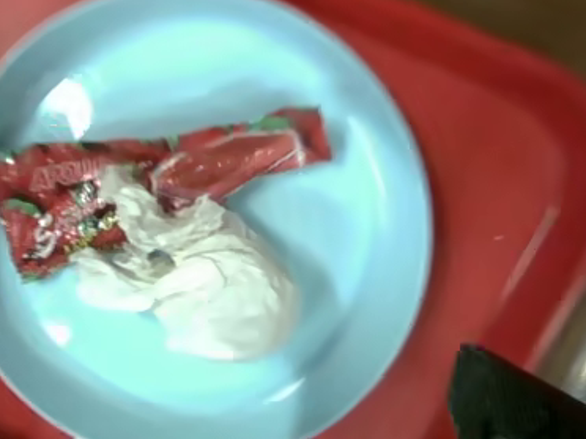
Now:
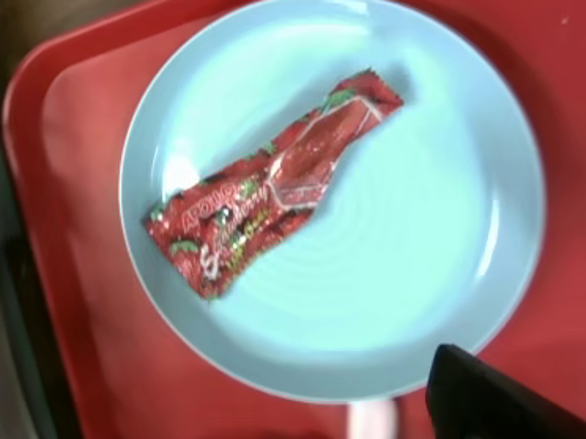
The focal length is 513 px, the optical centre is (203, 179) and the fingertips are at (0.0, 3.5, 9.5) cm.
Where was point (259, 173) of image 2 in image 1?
[147, 163]
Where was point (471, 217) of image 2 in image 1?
[316, 334]
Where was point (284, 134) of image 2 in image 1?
[196, 134]
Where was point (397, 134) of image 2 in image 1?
[307, 190]
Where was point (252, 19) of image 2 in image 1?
[246, 9]
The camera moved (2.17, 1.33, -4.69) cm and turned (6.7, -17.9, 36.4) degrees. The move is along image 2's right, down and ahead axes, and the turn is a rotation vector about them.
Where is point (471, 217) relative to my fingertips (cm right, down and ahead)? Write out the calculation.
In image 1: (316, 334)
Lens distortion: small
Corrected for the turn = (316, 334) rotated by (-6.7, 17.9, -36.4) degrees = (611, 254)
Shift in x = 611 - 471 = 140 px
Pixels from centre = 611 - 203 = 408 px
Depth = (focal length × move right - pixels from centre × move ahead) / shift = (513 × 2.17 - 408 × (-4.69)) / 140 = (1113.21 - (-1913.52)) / 140 = 3026.73 / 140 = 21.6 cm
Right of the camera = (x - centre x) × depth / focal length = (471 - 203) × 21.6 / 513 = 11.3 cm
Down from the camera = (y - centre y) × depth / focal length = (217 - 179) × 21.6 / 513 = 1.6 cm
Offset = (right, down, depth) - fingertips = (11.3, 1.6, 21.6) - (0.0, 3.5, 9.5) = (11.3, -1.9, 12.1) cm
Between the fingers? no
